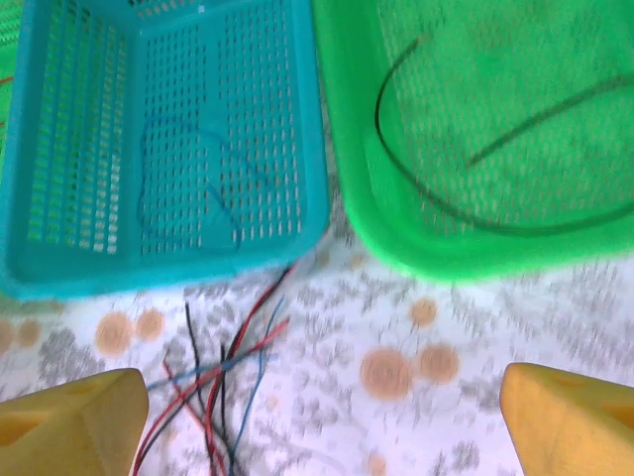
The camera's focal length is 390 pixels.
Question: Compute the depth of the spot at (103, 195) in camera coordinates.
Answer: approximately 0.371 meters

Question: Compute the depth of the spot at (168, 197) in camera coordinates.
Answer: approximately 0.384 meters

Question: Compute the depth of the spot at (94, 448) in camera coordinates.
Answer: approximately 0.074 meters

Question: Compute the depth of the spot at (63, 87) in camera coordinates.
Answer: approximately 0.353 meters

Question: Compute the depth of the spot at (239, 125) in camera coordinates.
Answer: approximately 0.381 meters

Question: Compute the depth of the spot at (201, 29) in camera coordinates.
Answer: approximately 0.421 meters

